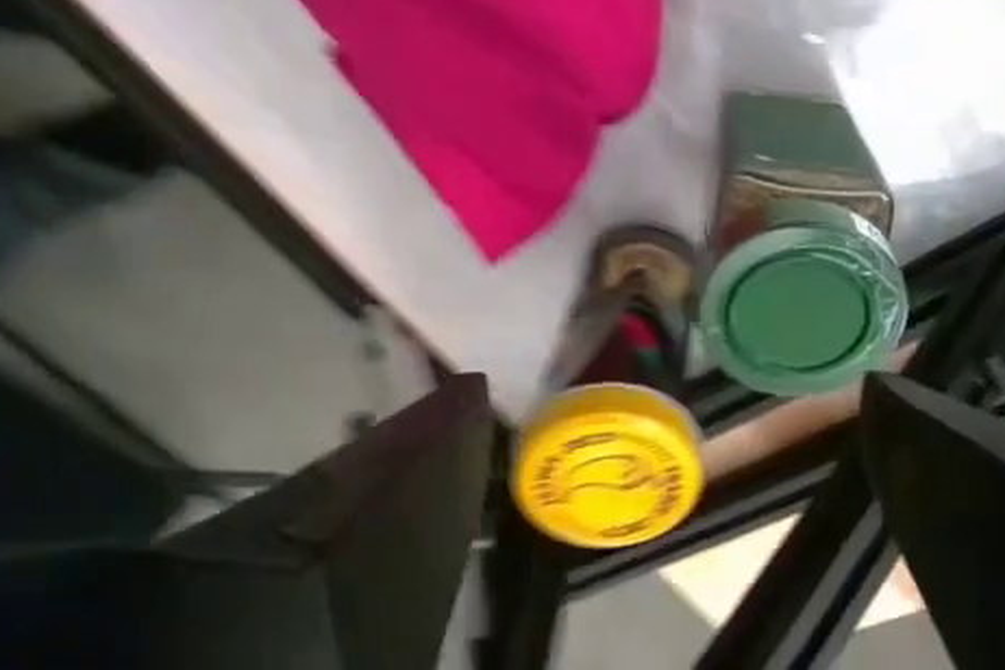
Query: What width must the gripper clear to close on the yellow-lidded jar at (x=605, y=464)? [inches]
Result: About 2.0 inches.
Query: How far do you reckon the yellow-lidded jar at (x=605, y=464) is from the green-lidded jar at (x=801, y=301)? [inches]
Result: About 2.6 inches.
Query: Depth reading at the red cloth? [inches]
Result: About 7.2 inches.
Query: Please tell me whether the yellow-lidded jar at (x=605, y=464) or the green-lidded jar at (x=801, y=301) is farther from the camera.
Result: The yellow-lidded jar.
